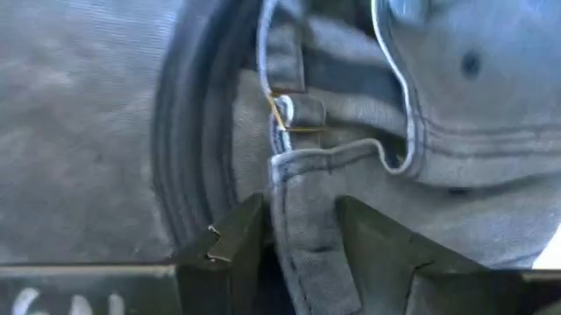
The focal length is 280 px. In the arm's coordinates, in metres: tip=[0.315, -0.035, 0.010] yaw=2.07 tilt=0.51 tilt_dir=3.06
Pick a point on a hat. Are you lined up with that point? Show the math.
Hat: pixel (301, 236)
Spot straight below the gripper: (308, 209)
Error right in the image ≈ -0.006 m
Error up in the image ≈ -0.008 m
Image right, in the arm's axes = (cos(yaw), sin(yaw)) = (cos(2.07), sin(2.07)) = (-0.479, 0.878)
Image up, in the arm's axes = (-sin(yaw), cos(yaw)) = (-0.878, -0.479)
Move = error right · image right + error up · image up = -0.006 · (-0.479, 0.878) + (-0.008) · (-0.878, -0.479) = (0.010, -0.001) m
Goal = tip + move = (0.315, -0.035) + (0.010, -0.001) = (0.325, -0.036) m
Length of the move = √(0.010² + (-0.001)²) = 0.010 m
Lined up (within 0.02 m)? 0.010 < 0.02, so yes
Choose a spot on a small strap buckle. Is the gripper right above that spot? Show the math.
Small strap buckle: pixel (296, 114)
Spot straight below the gripper: (308, 209)
Error right in the image ≈ -0.008 m
Error up in the image ≈ 0.035 m
Image right, in the arm's axes = (cos(yaw), sin(yaw)) = (cos(2.07), sin(2.07)) = (-0.479, 0.878)
Image up, in the arm's axes = (-sin(yaw), cos(yaw)) = (-0.878, -0.479)
Move = error right · image right + error up · image up = -0.008 · (-0.479, 0.878) + 0.035 · (-0.878, -0.479) = (-0.027, -0.024) m
Goal = tip + move = (0.315, -0.035) + (-0.027, -0.024) = (0.288, -0.059) m
Length of the move = √((-0.027)² + (-0.024)²) = 0.036 m
Lined up (within 0.02 m)? 0.036 ≥ 0.02, so no
